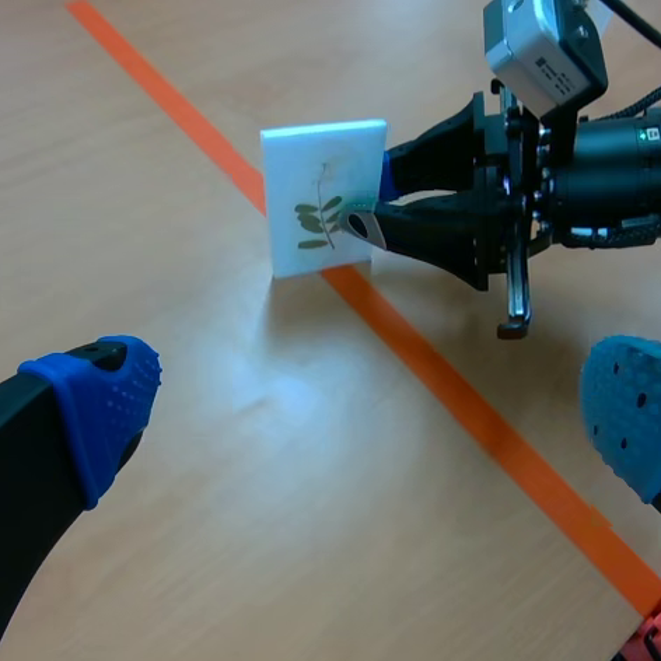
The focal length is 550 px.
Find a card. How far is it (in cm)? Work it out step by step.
Location: (322, 200)
Edge pixels: (267, 203), (377, 194)
Size in the image = √((377 − 267)² + (203 − 194)²) = 110 px
True size ≈ 5.7 cm
Distance from the camera = focal length × true size ÷ size in the image = 550 × 5.7 ÷ 110 = 28.5 cm
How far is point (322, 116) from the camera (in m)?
0.388
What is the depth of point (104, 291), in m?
0.303
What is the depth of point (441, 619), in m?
0.229
